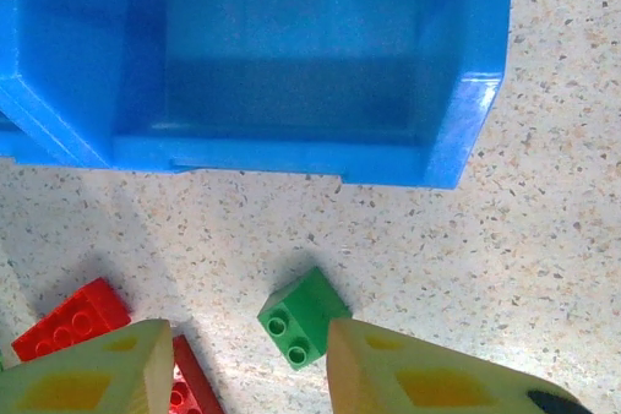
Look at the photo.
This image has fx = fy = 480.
**If the small green brick at pixel [295, 316] is struck on the side facing toward the red plastic brick at pixel [94, 312], which way does it get knocked from the camera's view, right or left?**
Right.

**If the small green brick at pixel [295, 316] tows the red plastic brick at pixel [94, 312] behind it, which way is the pair heading in the image, left or right?**
Right.

